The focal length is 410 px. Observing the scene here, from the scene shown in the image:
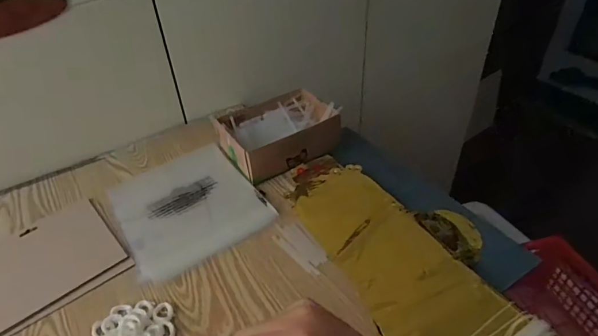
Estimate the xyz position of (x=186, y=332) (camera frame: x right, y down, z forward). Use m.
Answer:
(-0.136, 0.198, 0.483)

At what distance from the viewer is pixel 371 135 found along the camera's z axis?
3.844 ft

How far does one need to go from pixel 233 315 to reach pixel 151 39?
500mm

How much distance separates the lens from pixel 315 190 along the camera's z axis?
2.203ft

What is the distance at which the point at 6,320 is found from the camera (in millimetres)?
501

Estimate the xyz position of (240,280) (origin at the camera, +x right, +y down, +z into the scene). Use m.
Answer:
(-0.079, 0.149, 0.539)

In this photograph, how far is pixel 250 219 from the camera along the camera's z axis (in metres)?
0.616

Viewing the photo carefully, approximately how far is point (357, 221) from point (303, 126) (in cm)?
20.4

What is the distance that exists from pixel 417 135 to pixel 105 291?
0.841m

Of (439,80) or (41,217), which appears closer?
(41,217)

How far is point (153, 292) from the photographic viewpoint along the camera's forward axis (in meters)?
0.528

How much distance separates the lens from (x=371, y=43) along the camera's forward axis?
3.390 feet

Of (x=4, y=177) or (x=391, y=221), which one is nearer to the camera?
(x=391, y=221)

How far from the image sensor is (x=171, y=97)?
79.3 cm

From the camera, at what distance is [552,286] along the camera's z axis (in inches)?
37.75

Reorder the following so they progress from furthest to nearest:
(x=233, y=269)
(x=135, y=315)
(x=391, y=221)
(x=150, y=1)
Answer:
(x=150, y=1), (x=391, y=221), (x=233, y=269), (x=135, y=315)

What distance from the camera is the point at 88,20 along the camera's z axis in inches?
25.52

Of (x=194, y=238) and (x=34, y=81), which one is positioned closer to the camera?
(x=194, y=238)

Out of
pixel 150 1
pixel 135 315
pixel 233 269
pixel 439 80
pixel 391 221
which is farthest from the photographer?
pixel 439 80

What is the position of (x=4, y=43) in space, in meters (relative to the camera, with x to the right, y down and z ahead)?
(-0.468, -0.198, 0.618)

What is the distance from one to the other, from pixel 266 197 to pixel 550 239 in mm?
685

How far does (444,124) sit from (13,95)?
3.039ft

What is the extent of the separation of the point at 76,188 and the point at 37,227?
9.9 cm
